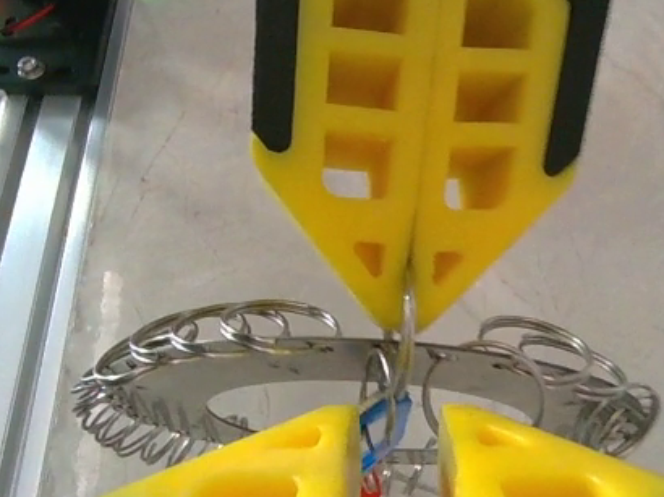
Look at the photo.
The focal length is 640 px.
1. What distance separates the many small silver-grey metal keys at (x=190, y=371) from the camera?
13.4 cm
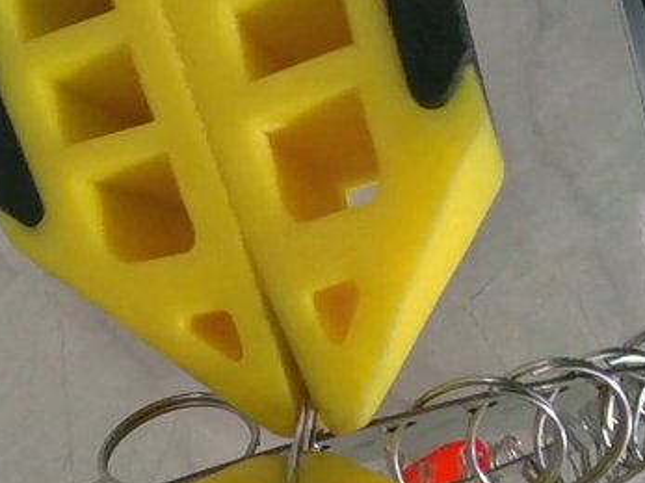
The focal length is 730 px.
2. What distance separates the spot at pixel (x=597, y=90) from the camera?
33.1 cm
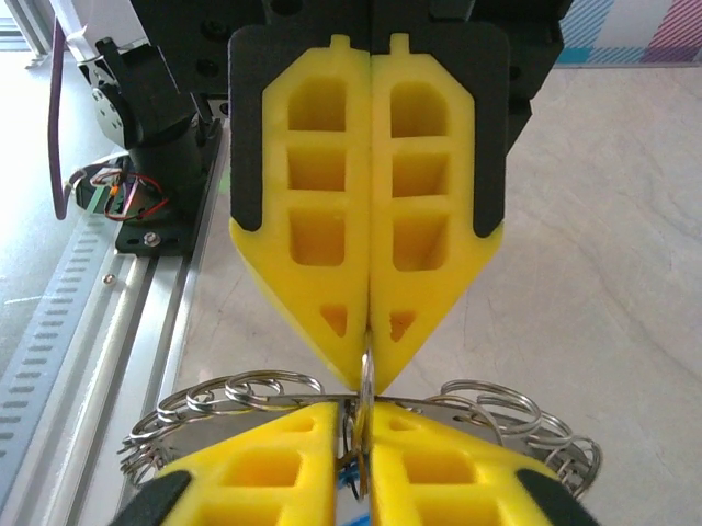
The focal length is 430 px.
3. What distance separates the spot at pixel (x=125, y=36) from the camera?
31.5 cm
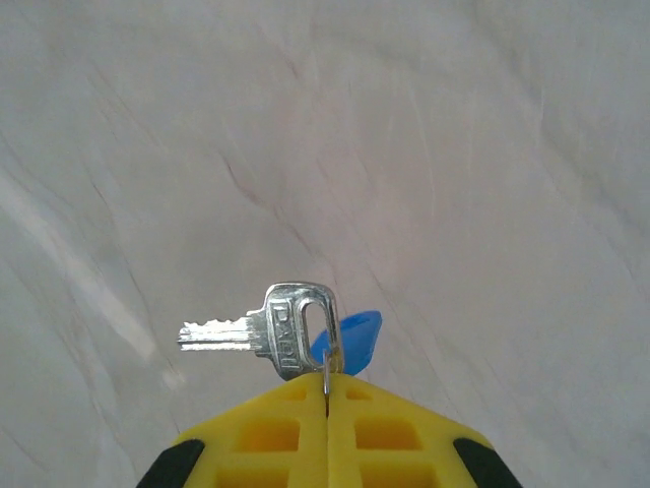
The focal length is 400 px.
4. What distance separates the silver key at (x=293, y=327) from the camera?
9.7 cm
